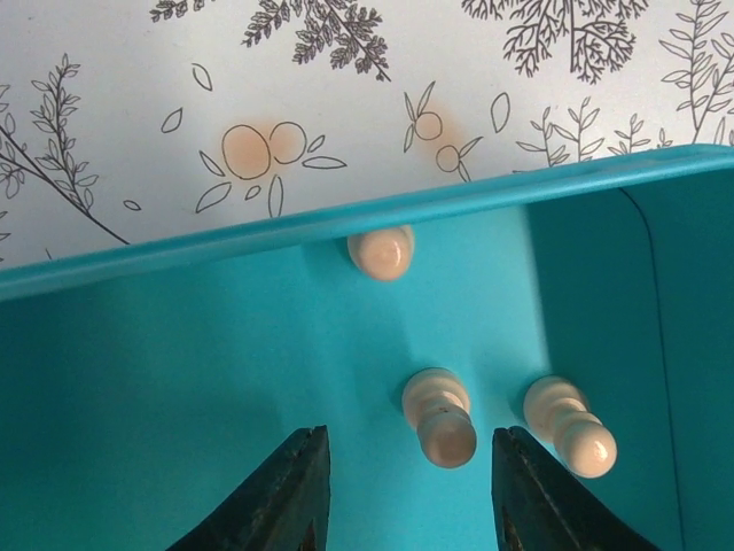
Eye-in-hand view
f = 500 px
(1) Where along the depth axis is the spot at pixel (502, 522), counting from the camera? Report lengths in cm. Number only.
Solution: 9
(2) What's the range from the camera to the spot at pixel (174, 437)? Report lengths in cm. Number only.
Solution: 13
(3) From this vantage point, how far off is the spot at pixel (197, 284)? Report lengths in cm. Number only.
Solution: 12
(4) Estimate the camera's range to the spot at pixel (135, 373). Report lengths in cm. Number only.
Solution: 12
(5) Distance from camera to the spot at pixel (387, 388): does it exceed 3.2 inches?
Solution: Yes
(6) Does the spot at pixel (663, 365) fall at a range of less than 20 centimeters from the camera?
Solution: Yes
